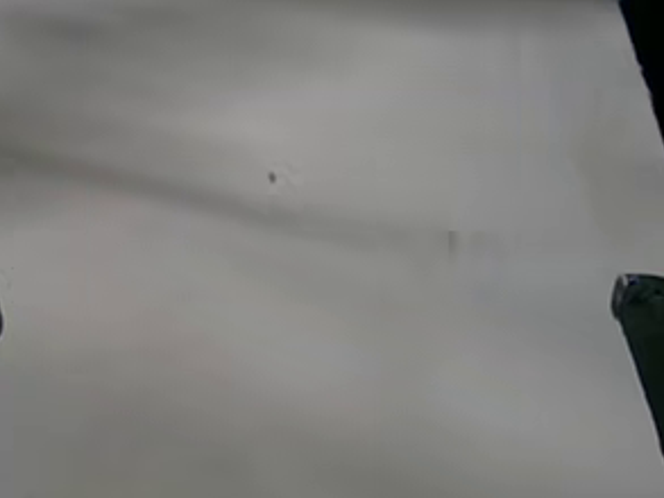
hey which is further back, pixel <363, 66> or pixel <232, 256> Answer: pixel <363, 66>
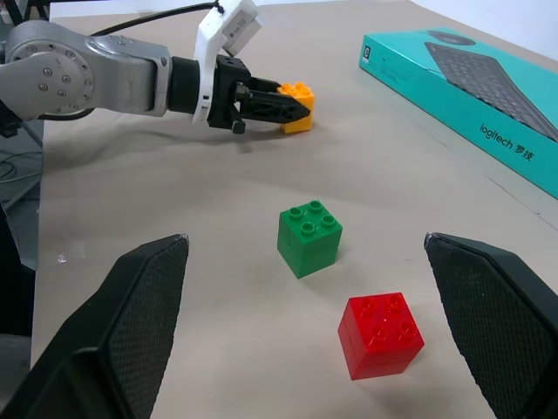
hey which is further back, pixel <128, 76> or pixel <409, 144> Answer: pixel <409, 144>
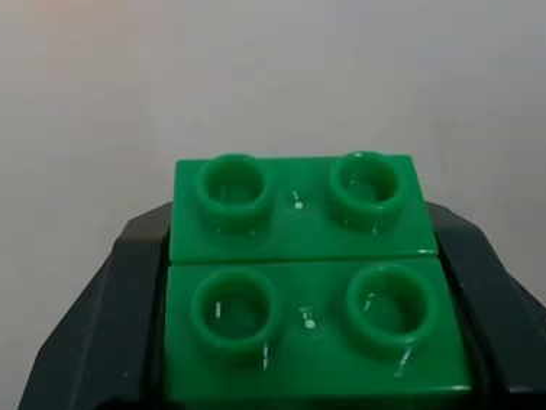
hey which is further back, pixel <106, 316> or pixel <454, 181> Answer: pixel <454, 181>
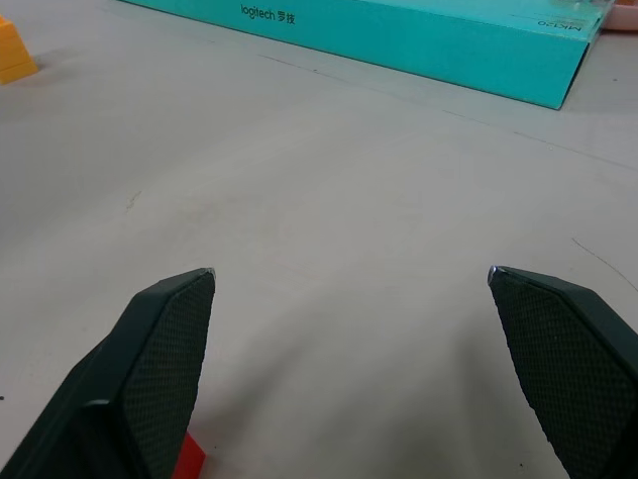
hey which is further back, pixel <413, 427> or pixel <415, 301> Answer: pixel <415, 301>
